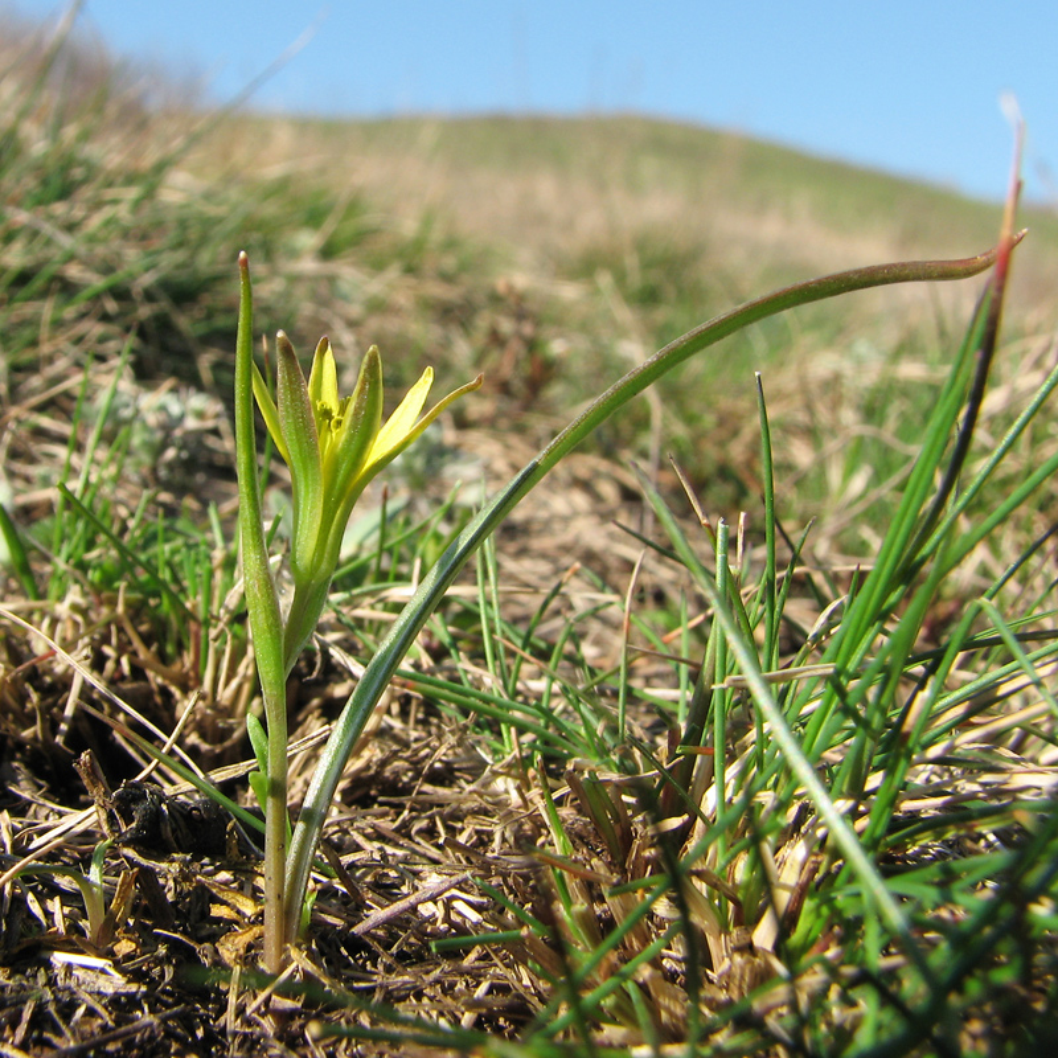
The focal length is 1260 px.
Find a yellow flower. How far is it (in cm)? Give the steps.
Pixel: (336, 445)
Endpoints: (296, 585), (373, 347)
Size in the image = √((373 − 296)² + (585 − 347)²) = 250 px
True size ≈ 2.1 cm
Distance from the camera = focal length × true size ÷ size in the image = 1260 × 2.1 ÷ 250 = 10.6 cm
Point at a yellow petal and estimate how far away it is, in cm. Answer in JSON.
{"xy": [402, 418], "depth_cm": 10.9}
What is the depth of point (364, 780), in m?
0.15
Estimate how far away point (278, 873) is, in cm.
11.0
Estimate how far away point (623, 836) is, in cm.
12.2
